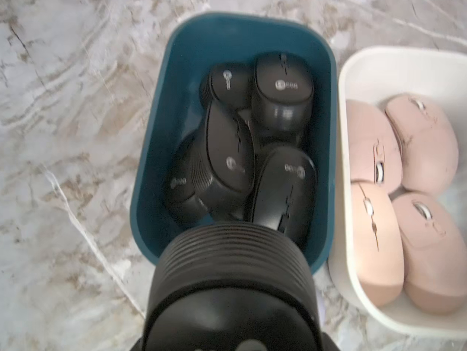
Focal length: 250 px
Suppose the photo is turned upside down. Does the pink mouse at (x=437, y=259) end up nearer the top than the black mouse at (x=281, y=203)? -> Yes.
Once the picture is given a quarter turn to the left, is the pink mouse at (x=437, y=259) positioned lower or higher than the black mouse at (x=281, y=203)? -> Higher.
If this shot were displayed unmirrored, unlike a selfie preview, is the black mouse at (x=281, y=203) on the left or right of the pink mouse at (x=437, y=259)? -> Left.
